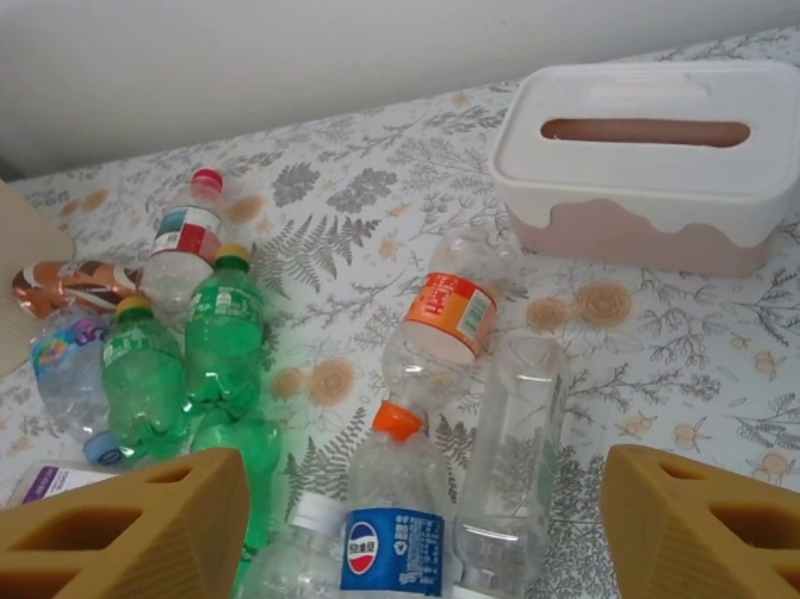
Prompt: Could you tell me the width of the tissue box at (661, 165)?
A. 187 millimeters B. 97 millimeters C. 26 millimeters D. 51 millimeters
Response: A

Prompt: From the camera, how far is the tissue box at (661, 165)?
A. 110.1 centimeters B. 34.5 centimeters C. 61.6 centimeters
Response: B

